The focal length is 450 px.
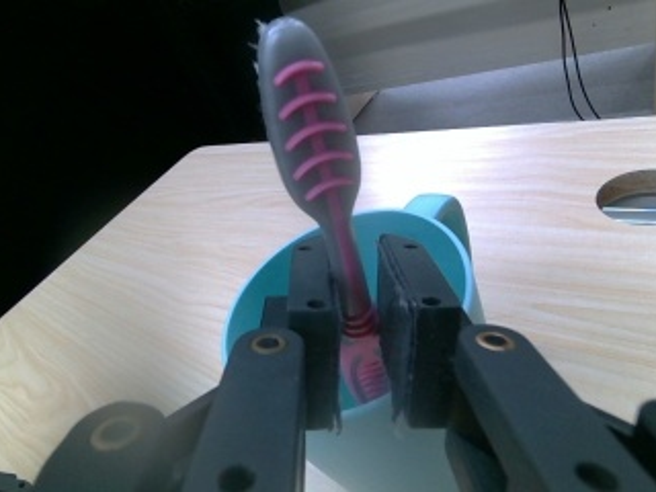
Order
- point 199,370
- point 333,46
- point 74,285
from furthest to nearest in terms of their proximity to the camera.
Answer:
point 333,46 → point 74,285 → point 199,370

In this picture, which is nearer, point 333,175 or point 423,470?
point 333,175

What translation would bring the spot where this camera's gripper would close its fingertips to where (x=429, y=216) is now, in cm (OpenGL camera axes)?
(3.1, 1.9, -4.8)

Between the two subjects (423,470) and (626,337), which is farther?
(626,337)

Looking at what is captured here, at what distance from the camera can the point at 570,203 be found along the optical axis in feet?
0.915

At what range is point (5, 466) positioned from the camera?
298mm

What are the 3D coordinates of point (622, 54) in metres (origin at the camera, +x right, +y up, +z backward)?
(1.069, 0.698, -1.644)

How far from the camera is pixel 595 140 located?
1.035ft

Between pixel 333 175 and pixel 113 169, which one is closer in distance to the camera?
pixel 333 175

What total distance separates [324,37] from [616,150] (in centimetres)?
150.5

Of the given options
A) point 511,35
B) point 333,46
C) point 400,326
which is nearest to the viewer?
point 400,326

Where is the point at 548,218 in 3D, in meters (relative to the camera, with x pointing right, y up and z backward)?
(0.135, 0.017, -0.277)

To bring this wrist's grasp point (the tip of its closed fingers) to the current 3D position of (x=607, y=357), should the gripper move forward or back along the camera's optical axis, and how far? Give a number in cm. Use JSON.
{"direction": "forward", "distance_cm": 8.7}

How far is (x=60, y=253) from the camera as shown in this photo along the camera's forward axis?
1.236 m

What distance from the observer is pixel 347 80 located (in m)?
1.709

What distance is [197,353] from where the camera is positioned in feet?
1.007

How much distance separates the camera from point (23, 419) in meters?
0.329

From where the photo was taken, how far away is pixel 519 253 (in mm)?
265

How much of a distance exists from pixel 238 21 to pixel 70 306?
3.693 feet

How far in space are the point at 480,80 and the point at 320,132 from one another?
2.083m

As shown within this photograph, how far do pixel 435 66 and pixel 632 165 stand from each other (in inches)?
53.21

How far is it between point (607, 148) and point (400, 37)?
4.405 feet

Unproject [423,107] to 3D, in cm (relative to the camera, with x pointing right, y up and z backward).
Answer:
(41.9, 61.1, -197.8)

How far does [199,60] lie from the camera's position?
1.442 meters

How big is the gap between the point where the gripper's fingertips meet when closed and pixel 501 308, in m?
0.157

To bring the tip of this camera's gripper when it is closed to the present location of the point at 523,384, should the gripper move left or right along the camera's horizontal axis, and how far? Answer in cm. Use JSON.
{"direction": "right", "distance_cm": 2.1}

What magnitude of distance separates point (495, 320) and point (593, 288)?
0.167 ft
